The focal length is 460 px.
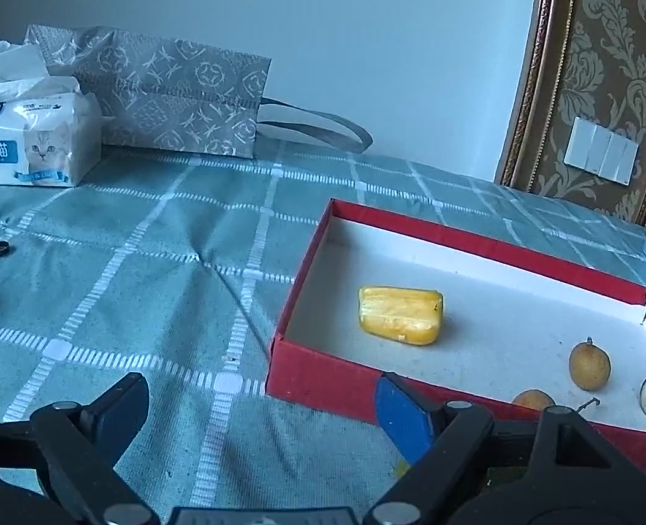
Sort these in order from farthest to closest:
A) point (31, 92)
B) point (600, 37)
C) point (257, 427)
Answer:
1. point (600, 37)
2. point (31, 92)
3. point (257, 427)

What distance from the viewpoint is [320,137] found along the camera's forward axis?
0.614 m

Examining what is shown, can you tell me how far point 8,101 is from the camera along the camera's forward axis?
0.319m

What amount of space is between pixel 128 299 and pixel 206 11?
620 millimetres

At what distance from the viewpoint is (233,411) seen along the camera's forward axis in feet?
0.631

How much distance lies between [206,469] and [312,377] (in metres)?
0.059

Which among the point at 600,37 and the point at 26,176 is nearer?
the point at 26,176

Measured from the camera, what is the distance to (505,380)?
24.7cm

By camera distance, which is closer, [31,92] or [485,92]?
[31,92]

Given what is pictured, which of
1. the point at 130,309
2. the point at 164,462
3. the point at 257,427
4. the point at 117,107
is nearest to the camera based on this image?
the point at 164,462

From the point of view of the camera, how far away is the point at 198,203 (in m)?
0.376

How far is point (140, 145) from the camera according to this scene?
0.452m

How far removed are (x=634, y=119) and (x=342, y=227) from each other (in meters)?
0.740

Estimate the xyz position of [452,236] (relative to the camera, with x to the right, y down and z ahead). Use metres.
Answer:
(0.102, -0.020, 0.351)

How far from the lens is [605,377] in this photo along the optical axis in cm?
24.5

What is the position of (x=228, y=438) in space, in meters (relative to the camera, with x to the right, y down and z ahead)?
(-0.038, 0.074, 0.179)

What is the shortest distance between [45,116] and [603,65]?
85.5 centimetres

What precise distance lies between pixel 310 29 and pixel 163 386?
0.674 m

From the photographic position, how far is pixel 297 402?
202mm

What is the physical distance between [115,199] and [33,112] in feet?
0.360

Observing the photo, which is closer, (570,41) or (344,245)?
(344,245)

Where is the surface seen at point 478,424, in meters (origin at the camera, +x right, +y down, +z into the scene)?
(0.035, 0.035, 0.093)

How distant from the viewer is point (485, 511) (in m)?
0.058
